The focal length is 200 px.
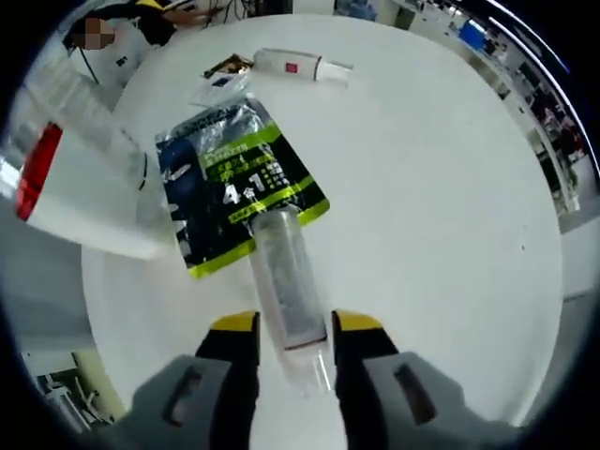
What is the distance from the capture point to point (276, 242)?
11.1 centimetres

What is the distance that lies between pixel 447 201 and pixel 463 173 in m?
0.06

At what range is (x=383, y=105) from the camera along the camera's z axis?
0.609 feet

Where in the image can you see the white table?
[441,187]

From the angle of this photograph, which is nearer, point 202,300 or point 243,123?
point 202,300

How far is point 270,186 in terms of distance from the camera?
0.481 ft

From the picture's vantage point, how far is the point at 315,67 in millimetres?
173

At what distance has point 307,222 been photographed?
142 millimetres

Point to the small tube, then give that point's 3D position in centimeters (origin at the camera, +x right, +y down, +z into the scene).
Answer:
(300, 66), at (0.3, -18.4, 17.5)

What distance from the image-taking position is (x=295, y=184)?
148 mm

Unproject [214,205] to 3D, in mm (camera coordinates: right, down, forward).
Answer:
(-64, -14, 140)

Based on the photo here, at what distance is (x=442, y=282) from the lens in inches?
5.26

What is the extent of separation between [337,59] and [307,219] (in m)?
0.26

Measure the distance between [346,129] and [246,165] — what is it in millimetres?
100

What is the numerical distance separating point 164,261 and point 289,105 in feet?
0.61

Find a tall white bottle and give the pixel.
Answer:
(89,202)

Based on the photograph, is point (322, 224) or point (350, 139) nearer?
point (322, 224)

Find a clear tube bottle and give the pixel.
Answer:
[285, 277]

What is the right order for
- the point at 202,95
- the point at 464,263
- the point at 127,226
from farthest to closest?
the point at 202,95
the point at 464,263
the point at 127,226

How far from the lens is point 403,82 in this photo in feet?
0.68

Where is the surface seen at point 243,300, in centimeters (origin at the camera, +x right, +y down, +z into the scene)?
(-3.8, 5.3, 12.7)
